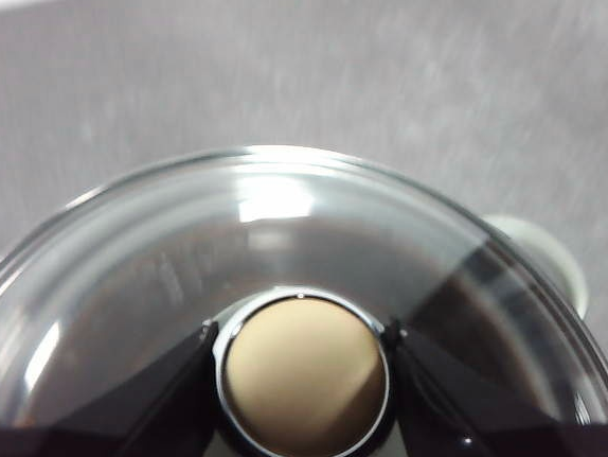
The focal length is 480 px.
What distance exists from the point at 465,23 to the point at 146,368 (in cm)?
56.1

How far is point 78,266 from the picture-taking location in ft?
0.63

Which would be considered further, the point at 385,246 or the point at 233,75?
the point at 233,75

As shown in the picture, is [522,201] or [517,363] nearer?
[517,363]

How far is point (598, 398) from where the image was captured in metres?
0.17

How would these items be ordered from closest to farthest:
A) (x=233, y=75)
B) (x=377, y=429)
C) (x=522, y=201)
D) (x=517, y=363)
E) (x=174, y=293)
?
(x=377, y=429)
(x=517, y=363)
(x=174, y=293)
(x=522, y=201)
(x=233, y=75)

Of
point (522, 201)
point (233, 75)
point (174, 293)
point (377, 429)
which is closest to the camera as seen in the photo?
point (377, 429)

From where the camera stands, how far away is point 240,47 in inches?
20.08

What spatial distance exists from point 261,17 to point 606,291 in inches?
16.99

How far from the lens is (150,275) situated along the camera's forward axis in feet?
0.66

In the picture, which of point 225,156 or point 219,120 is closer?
point 225,156

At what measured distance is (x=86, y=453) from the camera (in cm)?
6.2

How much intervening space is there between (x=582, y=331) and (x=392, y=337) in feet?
0.34

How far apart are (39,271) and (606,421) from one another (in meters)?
0.21

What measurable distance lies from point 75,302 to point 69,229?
3.0cm

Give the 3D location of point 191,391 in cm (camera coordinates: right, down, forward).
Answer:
(-2.3, 3.4, 9.8)

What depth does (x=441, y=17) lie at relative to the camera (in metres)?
0.55

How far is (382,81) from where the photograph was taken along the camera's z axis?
0.49 meters

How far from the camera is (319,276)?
214mm

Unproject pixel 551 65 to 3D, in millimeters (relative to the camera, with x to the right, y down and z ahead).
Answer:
(259, -171, 512)

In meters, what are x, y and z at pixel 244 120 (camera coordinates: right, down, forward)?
(-0.056, -0.101, 0.451)

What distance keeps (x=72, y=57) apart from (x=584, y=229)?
0.50 meters

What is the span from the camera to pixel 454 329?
7.71 inches
